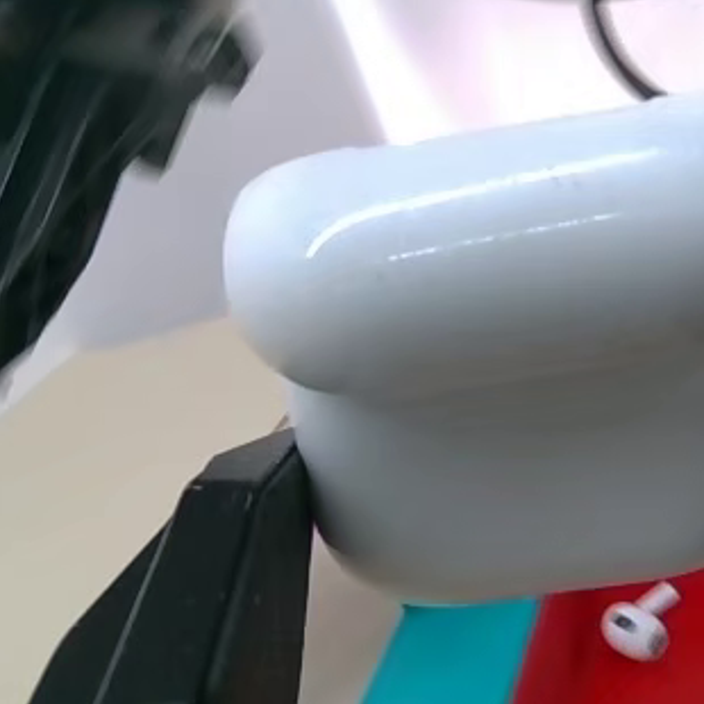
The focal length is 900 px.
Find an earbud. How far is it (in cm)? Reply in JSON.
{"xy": [634, 630], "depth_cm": 26.0}
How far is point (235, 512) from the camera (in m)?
0.077
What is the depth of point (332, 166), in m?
0.077
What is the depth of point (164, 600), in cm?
6.6
